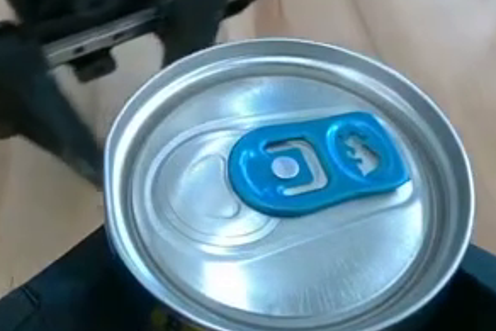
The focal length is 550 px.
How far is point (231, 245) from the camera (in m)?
0.082
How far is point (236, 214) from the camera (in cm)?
8.4
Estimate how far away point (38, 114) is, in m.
0.227
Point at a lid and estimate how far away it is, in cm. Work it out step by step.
Pixel: (291, 189)
Endpoints: (106, 192), (473, 192)
Span in pixels = 473 - 106 = 367 px
True span ~ 5.7 cm
Distance = focal length * true span / span in pixels = 550 * 5.7 / 367 = 8.5 cm
